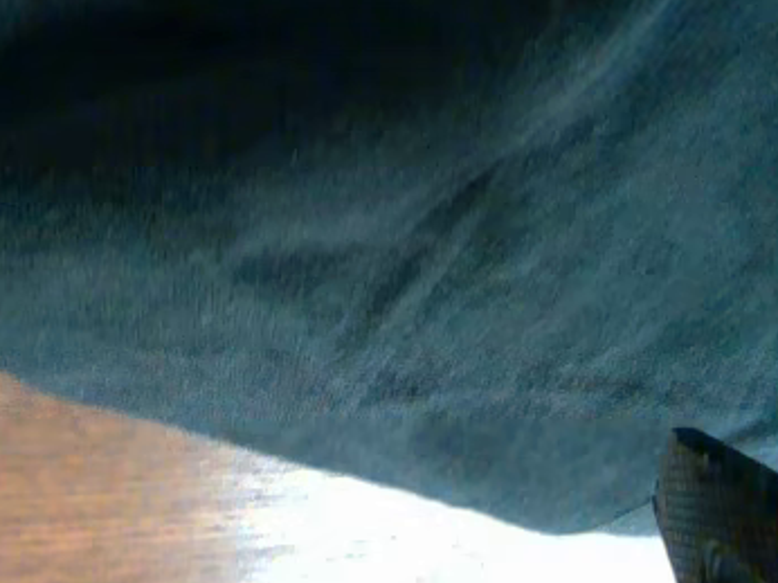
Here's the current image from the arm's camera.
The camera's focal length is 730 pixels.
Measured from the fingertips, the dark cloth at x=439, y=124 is 4.9 centimetres away.
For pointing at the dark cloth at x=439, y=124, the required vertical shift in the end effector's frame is up.
